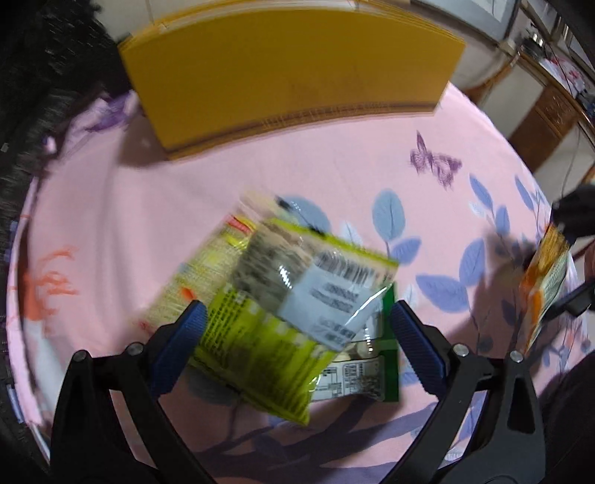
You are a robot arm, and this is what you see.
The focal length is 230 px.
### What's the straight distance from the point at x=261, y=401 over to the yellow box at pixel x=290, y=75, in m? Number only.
0.219

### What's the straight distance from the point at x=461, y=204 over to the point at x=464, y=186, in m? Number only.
0.028

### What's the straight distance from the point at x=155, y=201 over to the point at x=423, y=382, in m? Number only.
0.214

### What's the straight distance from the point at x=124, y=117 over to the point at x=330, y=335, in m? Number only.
0.372

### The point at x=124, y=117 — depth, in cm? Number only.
22.8

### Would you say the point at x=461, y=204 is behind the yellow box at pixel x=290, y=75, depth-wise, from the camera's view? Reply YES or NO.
YES.

